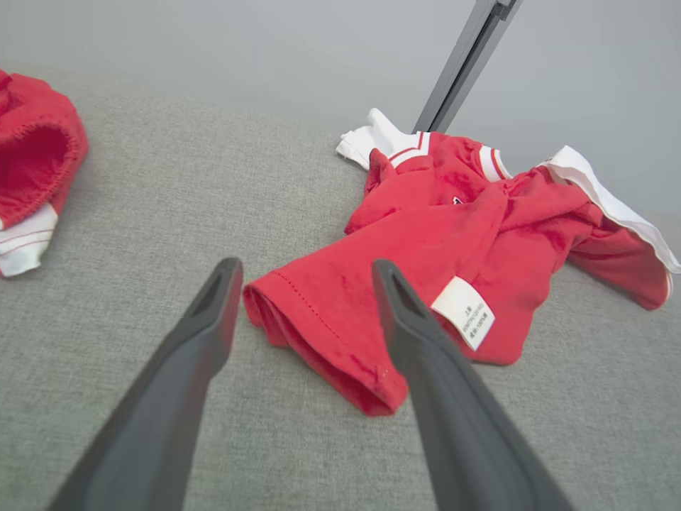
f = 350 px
The camera's distance to the spot at (262,433) comes out to 15 centimeters.
The depth of the spot at (183,245) is 20 centimeters.
The estimated depth of the spot at (491,201) from the camera is 24 centimeters.
In this image, the depth of the spot at (419,128) is roughly 67 centimeters.
From the lens, the spot at (36,75) is about 30 centimeters away.
Along the camera's viewing axis, the spot at (474,82) is 62 centimeters out.
The spot at (248,425) has a depth from the camera of 15 centimeters.
